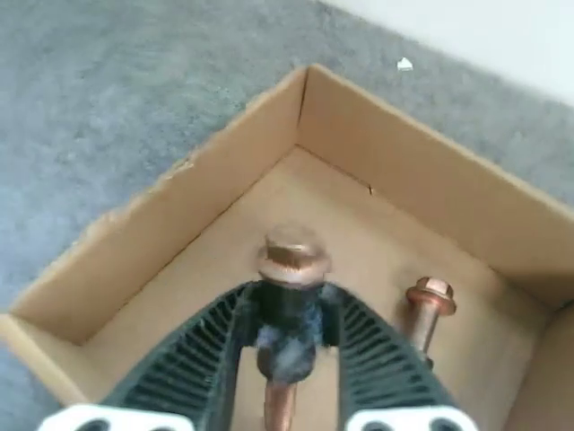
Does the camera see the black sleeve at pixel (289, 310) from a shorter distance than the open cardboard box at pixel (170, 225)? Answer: yes
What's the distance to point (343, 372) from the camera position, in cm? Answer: 8.9 centimetres
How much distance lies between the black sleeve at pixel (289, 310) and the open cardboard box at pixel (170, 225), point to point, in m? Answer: 0.079 metres
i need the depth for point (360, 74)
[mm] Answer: 265 millimetres
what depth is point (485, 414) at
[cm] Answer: 16.0 centimetres
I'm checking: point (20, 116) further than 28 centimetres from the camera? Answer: no
